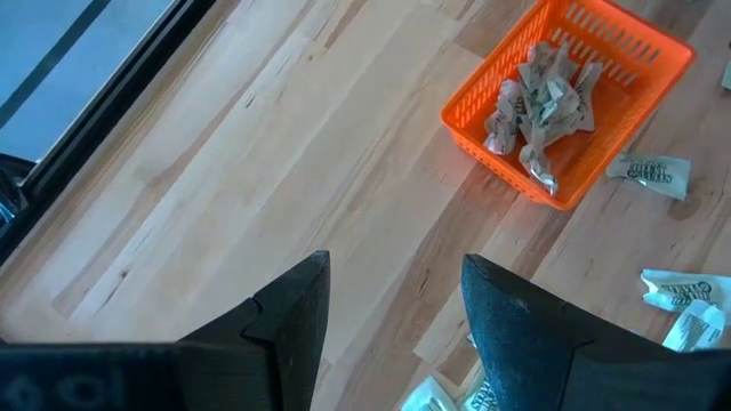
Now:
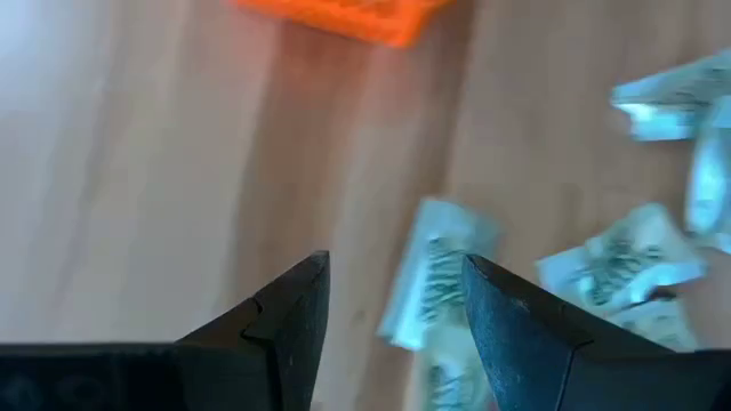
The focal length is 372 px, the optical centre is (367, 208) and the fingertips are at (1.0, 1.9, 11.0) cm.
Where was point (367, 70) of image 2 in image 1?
[511, 205]
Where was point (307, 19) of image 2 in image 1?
[488, 165]
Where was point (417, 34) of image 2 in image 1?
[544, 197]
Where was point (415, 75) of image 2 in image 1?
[536, 219]
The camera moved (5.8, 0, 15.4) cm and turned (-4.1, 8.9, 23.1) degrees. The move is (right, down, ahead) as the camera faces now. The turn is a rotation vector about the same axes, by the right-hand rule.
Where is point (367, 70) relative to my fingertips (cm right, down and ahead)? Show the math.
Match in image 1: (511, 205)
Lens distortion: small
Corrected for the turn = (511, 205) rotated by (4.1, -8.9, -23.1) degrees = (433, 137)
Parallax in y = 137 - 70 = 67 px
Pixels from centre = 137 - 208 = -71 px
Depth = (focal length · move down - pixels from centre · move ahead) / parallax = (372 · 0 - (-71) · 15.4) / 67 = (0 - (-1093.4)) / 67 = 1093.4 / 67 = 16.3 cm
Right of the camera = (x - centre x) · depth / focal length = (367 - 367) · 16.3 / 372 = 0.0 cm
Down from the camera = (y - centre y) · depth / focal length = (70 - 208) · 16.3 / 372 = -6.0 cm
Offset = (right, down, depth) - fingertips = (0.0, -6.0, 16.3) - (1.0, 1.9, 11.0) = (-1.0, -7.9, 5.3) cm
Between the fingers? no
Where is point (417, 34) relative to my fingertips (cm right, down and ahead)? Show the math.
Match in image 1: (544, 197)
Lens distortion: small
Corrected for the turn = (544, 197) rotated by (4.1, -8.9, -23.1) degrees = (458, 118)
Parallax in y = 118 - 34 = 84 px
Pixels from centre = 118 - 208 = -90 px
Depth = (focal length · move down - pixels from centre · move ahead) / parallax = (372 · 0 - (-90) · 15.4) / 84 = (0 - (-1386)) / 84 = 1386 / 84 = 16.5 cm
Right of the camera = (x - centre x) · depth / focal length = (417 - 367) · 16.5 / 372 = 2.2 cm
Down from the camera = (y - centre y) · depth / focal length = (34 - 208) · 16.5 / 372 = -7.7 cm
Offset = (right, down, depth) - fingertips = (2.2, -7.7, 16.5) - (1.0, 1.9, 11.0) = (1.2, -9.6, 5.5) cm
Between the fingers? no
